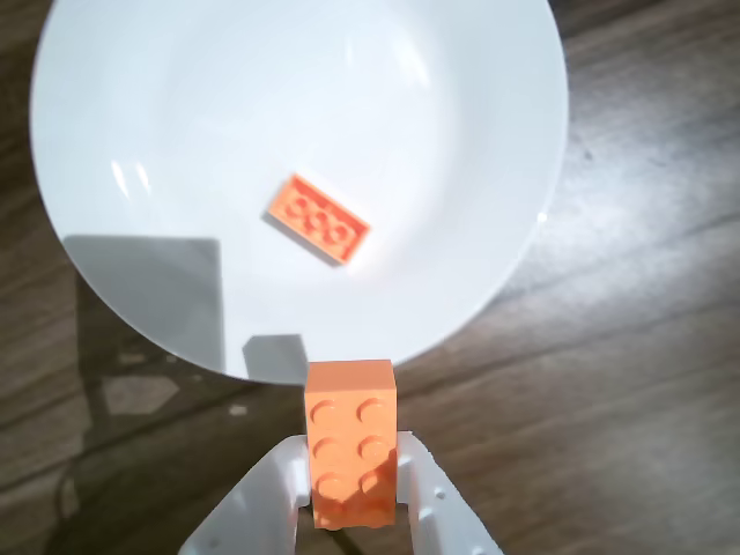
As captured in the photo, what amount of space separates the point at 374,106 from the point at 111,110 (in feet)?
0.304

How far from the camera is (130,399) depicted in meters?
0.162

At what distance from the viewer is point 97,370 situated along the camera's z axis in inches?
6.40

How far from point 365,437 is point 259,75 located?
131 mm

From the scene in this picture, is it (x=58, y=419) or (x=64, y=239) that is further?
(x=58, y=419)

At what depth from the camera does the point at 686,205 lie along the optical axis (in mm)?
145

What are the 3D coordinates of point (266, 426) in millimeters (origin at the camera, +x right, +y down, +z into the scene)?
(-28, 49, 160)

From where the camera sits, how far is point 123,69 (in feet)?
0.464

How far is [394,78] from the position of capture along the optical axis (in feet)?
0.474

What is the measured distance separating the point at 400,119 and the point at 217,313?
9.6cm

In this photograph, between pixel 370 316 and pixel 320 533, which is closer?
pixel 370 316

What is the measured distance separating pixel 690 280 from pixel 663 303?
1.3cm

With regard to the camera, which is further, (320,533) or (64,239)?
(320,533)

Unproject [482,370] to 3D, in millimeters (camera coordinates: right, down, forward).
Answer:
(55, 26, 153)

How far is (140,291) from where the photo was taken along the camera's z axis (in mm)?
139

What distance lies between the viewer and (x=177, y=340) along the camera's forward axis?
13.7 cm

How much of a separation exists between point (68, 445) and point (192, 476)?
5.3cm

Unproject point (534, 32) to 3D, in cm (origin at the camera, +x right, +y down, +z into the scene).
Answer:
(6.3, -8.7, 12.9)

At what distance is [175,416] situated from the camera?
0.531 feet

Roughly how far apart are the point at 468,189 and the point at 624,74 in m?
0.074

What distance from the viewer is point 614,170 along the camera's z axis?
14.7 centimetres
